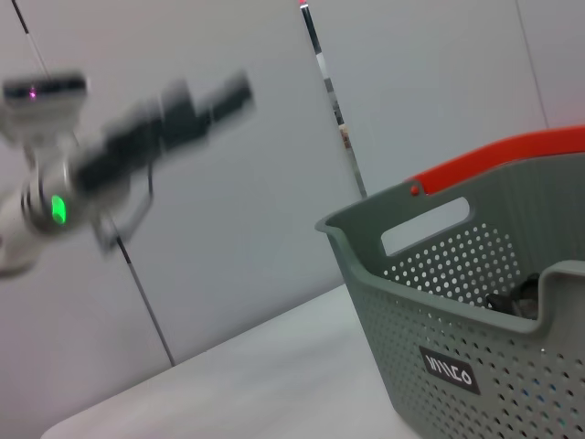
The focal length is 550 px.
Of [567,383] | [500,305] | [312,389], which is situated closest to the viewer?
[567,383]

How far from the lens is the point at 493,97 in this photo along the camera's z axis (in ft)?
2.26

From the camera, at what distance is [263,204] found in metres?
0.89

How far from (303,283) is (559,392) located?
0.66 metres

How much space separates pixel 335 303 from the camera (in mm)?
847

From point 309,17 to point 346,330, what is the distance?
486 millimetres

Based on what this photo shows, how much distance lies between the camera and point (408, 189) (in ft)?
1.77

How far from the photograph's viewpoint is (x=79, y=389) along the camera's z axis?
2.743 ft

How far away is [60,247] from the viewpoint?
80.6 centimetres

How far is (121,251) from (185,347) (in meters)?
0.18

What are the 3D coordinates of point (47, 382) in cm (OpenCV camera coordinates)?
(-36.8, 23.5, 82.1)

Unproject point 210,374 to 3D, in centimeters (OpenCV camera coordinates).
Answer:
(-11.9, 20.7, 75.9)

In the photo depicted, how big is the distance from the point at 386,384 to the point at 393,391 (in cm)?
1.2

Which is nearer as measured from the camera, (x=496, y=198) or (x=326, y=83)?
(x=496, y=198)

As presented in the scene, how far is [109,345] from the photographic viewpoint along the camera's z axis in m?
0.84

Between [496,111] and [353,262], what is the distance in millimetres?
372

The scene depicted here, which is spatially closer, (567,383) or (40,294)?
(567,383)

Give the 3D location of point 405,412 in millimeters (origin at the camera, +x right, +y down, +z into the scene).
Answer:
(91, 162, 474)

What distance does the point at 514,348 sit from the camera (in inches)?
11.39

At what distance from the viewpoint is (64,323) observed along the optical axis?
81.9 centimetres

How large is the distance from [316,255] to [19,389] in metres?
0.49

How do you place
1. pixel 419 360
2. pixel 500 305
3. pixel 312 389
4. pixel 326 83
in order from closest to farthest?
pixel 419 360, pixel 500 305, pixel 312 389, pixel 326 83

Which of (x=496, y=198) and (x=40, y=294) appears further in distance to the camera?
(x=40, y=294)
